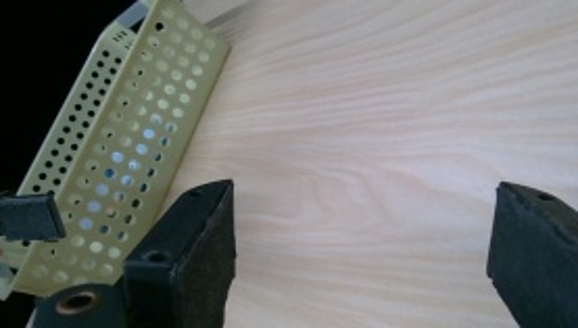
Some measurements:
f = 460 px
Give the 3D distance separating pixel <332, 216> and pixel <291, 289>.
about 4.4 cm

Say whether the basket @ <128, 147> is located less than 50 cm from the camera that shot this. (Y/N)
Y

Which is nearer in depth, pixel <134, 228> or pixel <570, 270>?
pixel <570, 270>

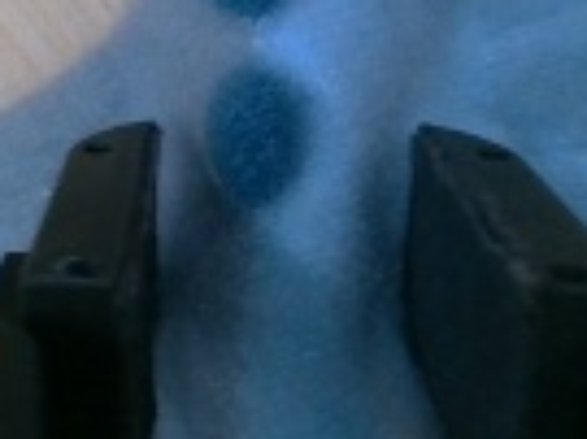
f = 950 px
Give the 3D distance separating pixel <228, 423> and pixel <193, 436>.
about 0.6 cm

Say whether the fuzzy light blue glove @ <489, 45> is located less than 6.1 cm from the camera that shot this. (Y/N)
N

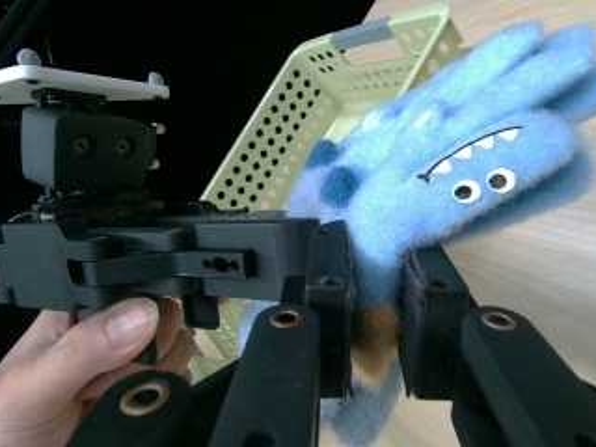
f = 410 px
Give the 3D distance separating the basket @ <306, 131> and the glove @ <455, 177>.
about 37.4 cm

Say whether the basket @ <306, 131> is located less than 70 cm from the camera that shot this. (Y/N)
Y

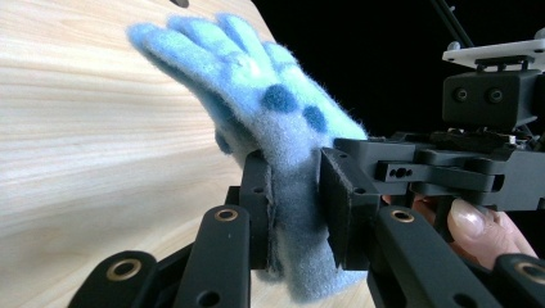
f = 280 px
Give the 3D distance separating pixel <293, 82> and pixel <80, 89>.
about 18.3 cm

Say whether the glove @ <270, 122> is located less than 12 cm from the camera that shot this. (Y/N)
Y

